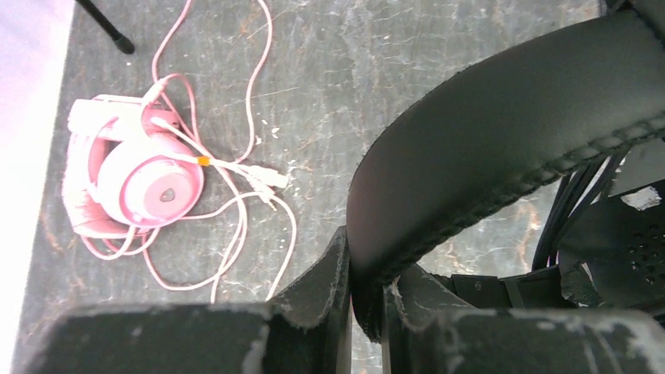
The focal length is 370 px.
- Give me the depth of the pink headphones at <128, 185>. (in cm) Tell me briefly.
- The pink headphones at <128, 185> sits about 37.0 centimeters away.
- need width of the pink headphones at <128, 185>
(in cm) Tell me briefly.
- My estimate is 13.5 centimeters.
